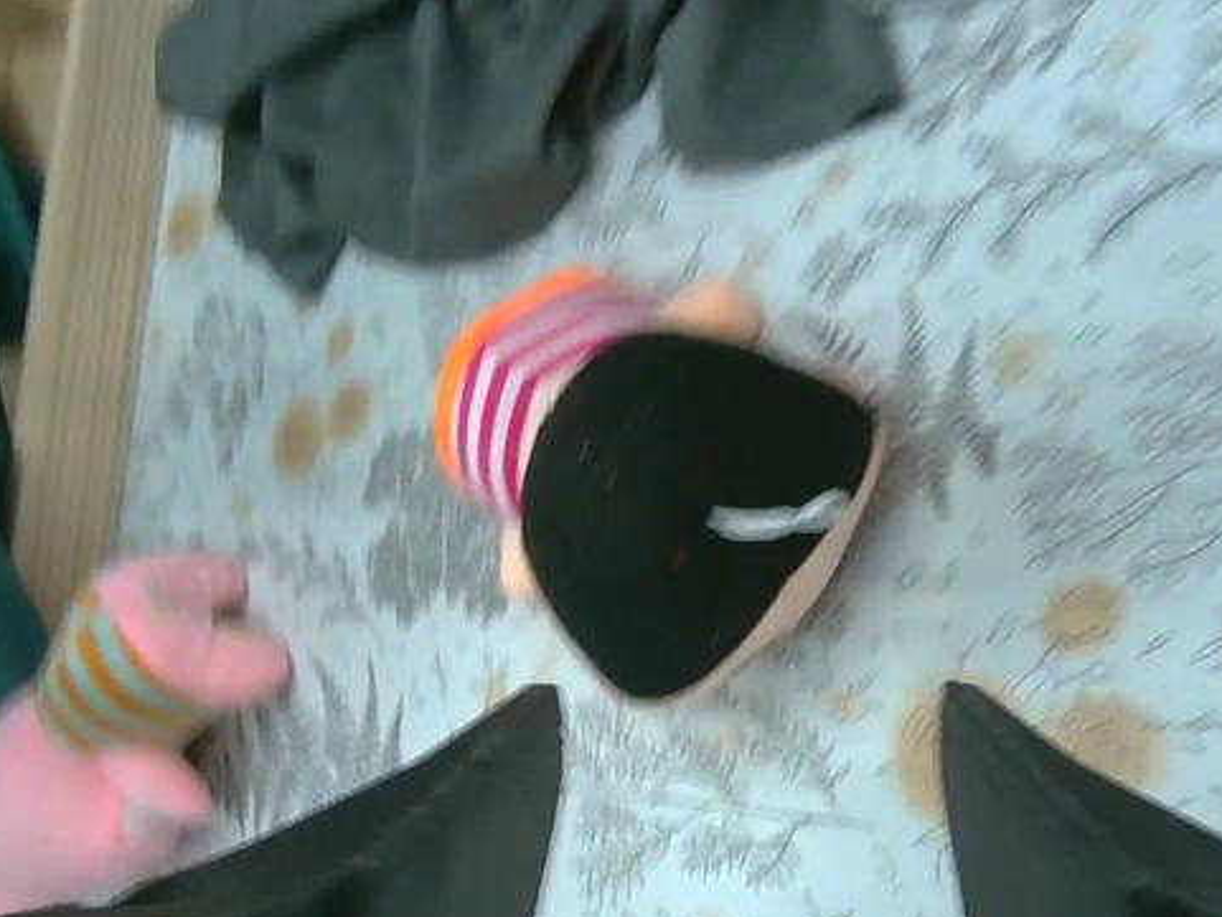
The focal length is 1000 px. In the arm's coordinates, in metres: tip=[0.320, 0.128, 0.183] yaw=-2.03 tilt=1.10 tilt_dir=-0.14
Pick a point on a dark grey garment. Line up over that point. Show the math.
Dark grey garment: pixel (412, 107)
Going straight down, the gripper lands at: (1056, 709)
Error right in the picture ~ -0.256 m
Error up in the picture ~ 0.255 m
Picture right, in the arm's axes = (cos(yaw), sin(yaw)) = (cos(-2.03), sin(-2.03)) = (-0.443, -0.896)
Picture up, in the arm's axes = (-sin(yaw), cos(yaw)) = (0.896, -0.443)
Move = error right * picture right + error up * picture up = -0.256 * (-0.443, -0.896) + 0.255 * (0.896, -0.443) = (0.342, 0.116) m
Target = tip + move = (0.320, 0.128) + (0.342, 0.116) = (0.662, 0.244) m
Length of the move = sqrt(0.342**2 + 0.116**2) = 0.361 m
Lined up before moving (within 0.02 m)? 0.361 >= 0.02, so no
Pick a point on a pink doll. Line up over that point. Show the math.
Pink doll: pixel (74, 801)
Going straight down, the gripper lands at: (1056, 709)
Error right in the picture ~ -0.426 m
Error up in the picture ~ -0.043 m
Picture right, in the arm's axes = (cos(yaw), sin(yaw)) = (cos(-2.03), sin(-2.03)) = (-0.443, -0.896)
Picture up, in the arm's axes = (-sin(yaw), cos(yaw)) = (0.896, -0.443)
Move = error right * picture right + error up * picture up = -0.426 * (-0.443, -0.896) + (-0.043) * (0.896, -0.443) = (0.150, 0.401) m
Target = tip + move = (0.320, 0.128) + (0.150, 0.401) = (0.470, 0.529) m
Length of the move = sqrt(0.150**2 + 0.401**2) = 0.428 m
Lined up before moving (within 0.02 m)? 0.428 >= 0.02, so no
